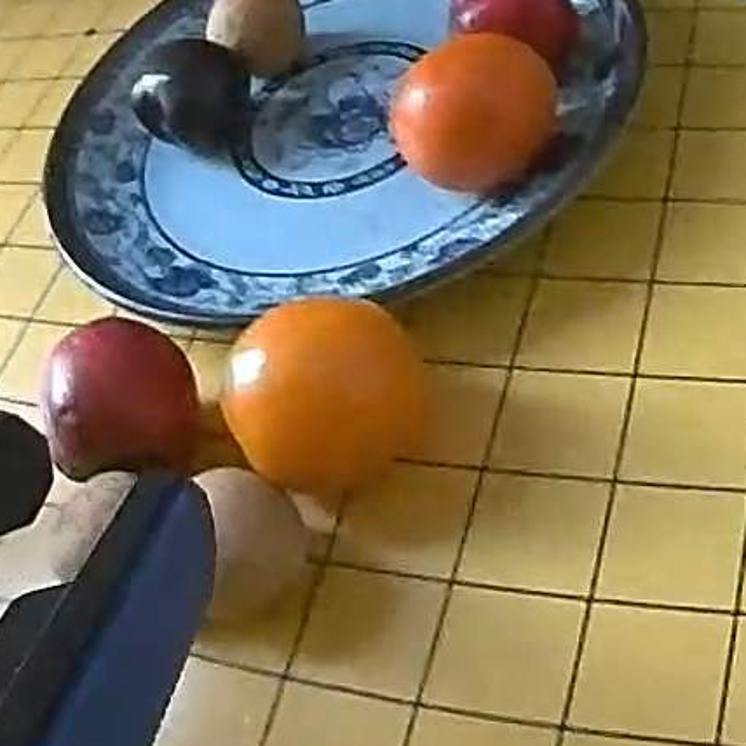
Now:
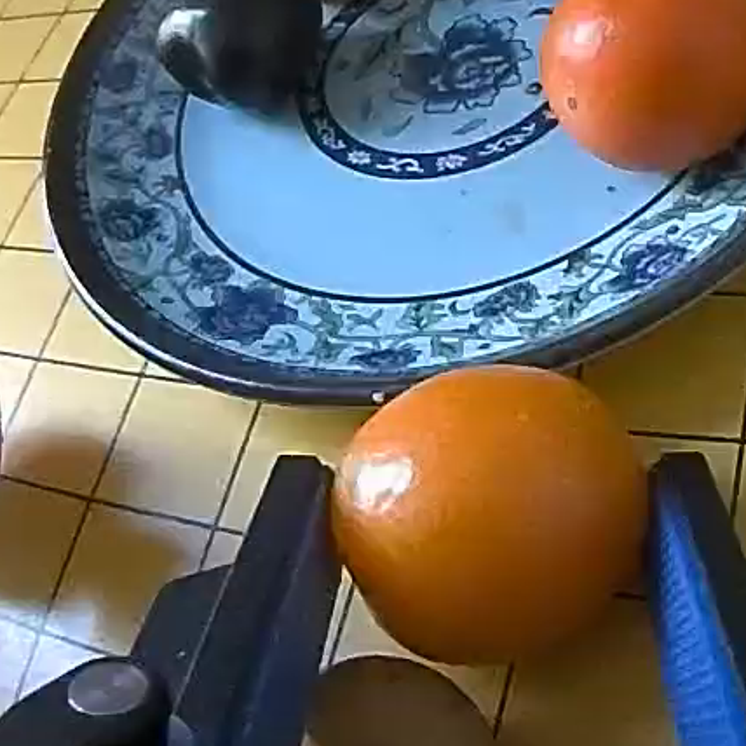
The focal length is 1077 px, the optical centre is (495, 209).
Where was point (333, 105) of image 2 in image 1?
[256, 149]
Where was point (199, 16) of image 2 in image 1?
[163, 80]
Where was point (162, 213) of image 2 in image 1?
[128, 218]
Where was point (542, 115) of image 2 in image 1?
[398, 157]
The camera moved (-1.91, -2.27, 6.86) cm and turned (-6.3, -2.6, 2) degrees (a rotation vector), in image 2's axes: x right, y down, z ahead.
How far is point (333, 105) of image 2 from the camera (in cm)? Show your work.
Match in image 1: (256, 149)
Lens distortion: small
With the camera's turn undone = (256, 149) rotated by (6.3, 2.6, -2) degrees = (300, 38)
Disparity in y = 38 − 105 = -67 px
Pixels from centre = 38 − 209 = -171 px
Depth = (focal length × move down − pixels from centre × move ahead) / disparity = (1077 × (-2.27) − (-171) × 6.86) / (-67) = (-2444.79 − (-1173.06)) / (-67) = -1271.73 / (-67) = 19.0 cm
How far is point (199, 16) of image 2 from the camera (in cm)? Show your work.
Match in image 1: (163, 80)
Lens distortion: too large to triangulate
Estimated depth ≈ 17.5 cm
